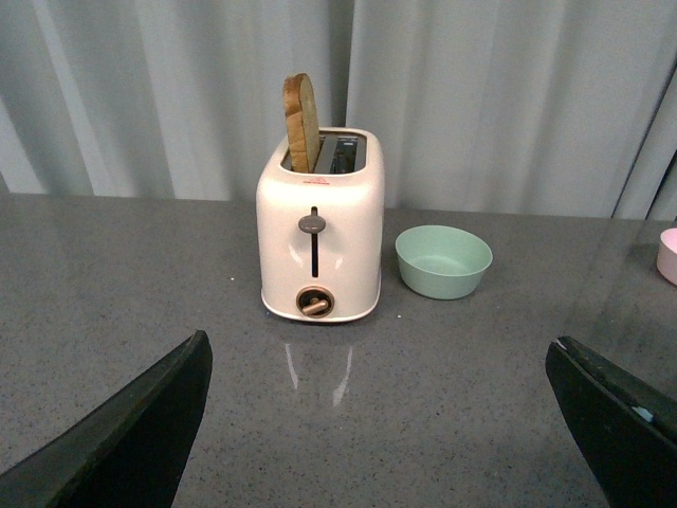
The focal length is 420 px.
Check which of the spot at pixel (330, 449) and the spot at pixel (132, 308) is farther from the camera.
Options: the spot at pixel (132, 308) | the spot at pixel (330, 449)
the spot at pixel (132, 308)
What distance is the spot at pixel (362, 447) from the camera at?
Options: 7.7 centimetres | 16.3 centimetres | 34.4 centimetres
34.4 centimetres
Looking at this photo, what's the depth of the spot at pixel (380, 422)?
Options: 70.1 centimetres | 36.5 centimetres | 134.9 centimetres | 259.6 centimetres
36.5 centimetres
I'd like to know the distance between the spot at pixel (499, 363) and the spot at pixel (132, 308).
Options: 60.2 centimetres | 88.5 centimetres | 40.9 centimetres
40.9 centimetres
